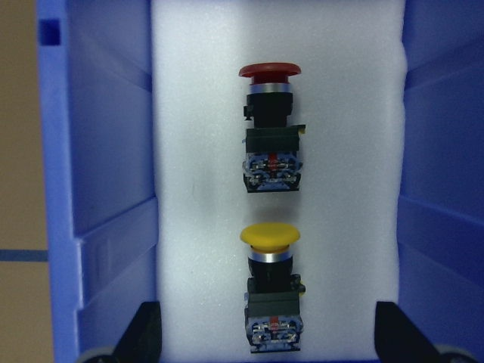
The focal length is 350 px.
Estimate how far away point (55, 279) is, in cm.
15.5
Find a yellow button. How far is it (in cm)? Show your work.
Pixel: (268, 237)
Endpoints: (240, 237), (299, 237)
Apparent size = 299 − 240 = 59 px
Physical size ≈ 3.7 cm
Distance = focal length × physical size / apparent size = 350 × 3.7 / 59 = 21.9 cm
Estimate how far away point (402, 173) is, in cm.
24.9
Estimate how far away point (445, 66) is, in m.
0.199
